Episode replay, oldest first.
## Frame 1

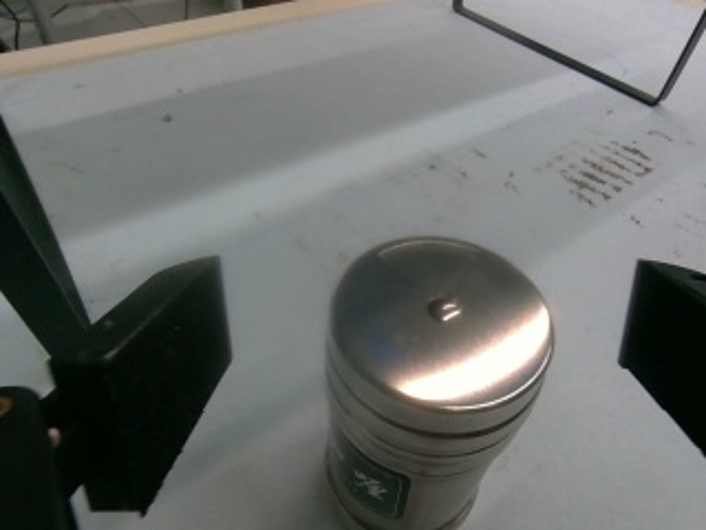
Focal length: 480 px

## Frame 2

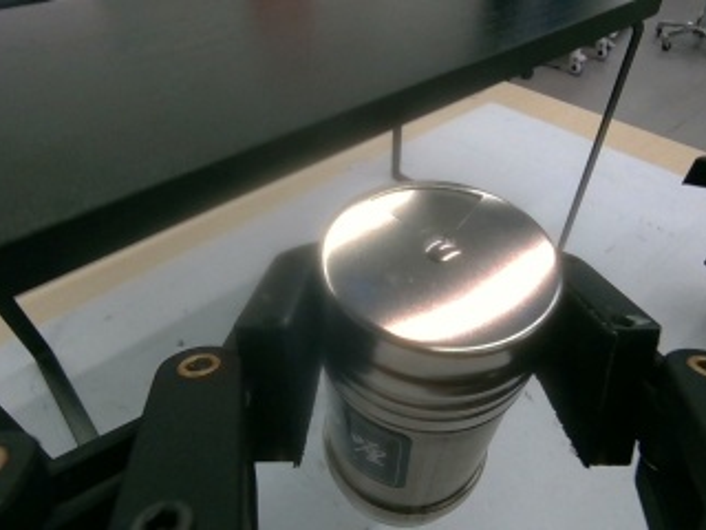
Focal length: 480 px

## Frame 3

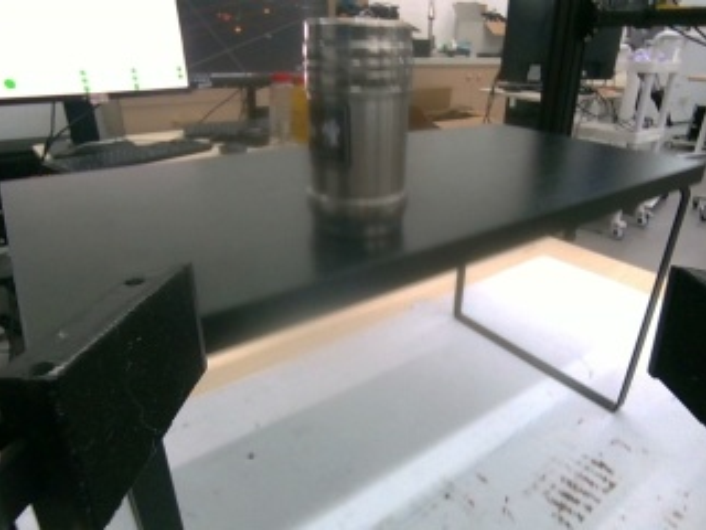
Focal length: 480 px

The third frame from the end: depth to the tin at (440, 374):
3.0 inches.
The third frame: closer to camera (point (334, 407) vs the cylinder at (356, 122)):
The cylinder at (356, 122).
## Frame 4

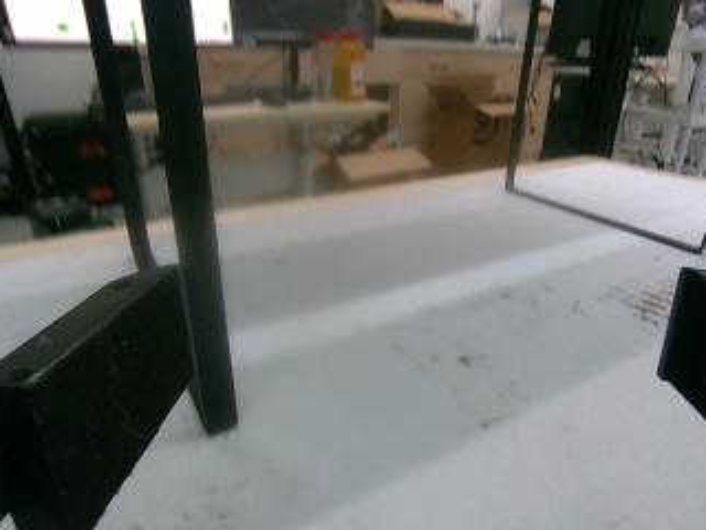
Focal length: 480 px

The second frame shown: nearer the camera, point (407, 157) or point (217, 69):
Point (217, 69).
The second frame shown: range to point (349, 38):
8.5 inches.
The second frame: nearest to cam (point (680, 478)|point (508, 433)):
Point (680, 478).
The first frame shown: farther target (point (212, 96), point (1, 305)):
Point (212, 96).
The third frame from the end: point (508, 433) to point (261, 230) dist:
11.1 inches.
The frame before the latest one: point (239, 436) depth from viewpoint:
15.4 inches.
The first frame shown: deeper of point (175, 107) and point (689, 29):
Point (689, 29).
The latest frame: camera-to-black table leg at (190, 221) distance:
5.7 inches.
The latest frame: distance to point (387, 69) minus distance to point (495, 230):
88.8 inches.
